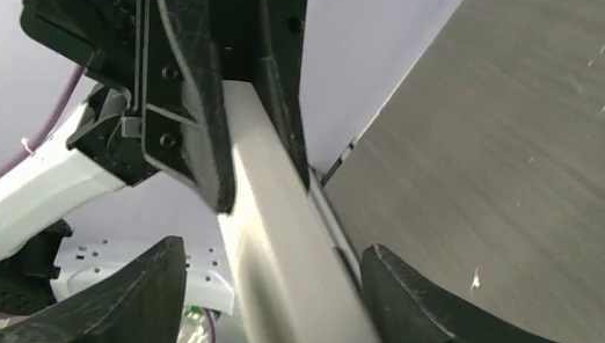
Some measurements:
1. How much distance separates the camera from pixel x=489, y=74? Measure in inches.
It's 23 inches away.
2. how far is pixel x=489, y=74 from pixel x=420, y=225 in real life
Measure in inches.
7 inches or so.
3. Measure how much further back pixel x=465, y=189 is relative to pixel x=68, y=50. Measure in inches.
It's 9 inches deeper.
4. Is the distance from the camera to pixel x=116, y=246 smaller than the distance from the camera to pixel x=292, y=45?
nope
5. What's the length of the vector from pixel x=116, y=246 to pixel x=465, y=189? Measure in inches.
roughly 14 inches
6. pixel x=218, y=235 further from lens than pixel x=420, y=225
yep
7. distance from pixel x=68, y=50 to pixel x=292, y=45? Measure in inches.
It comes to 6 inches.
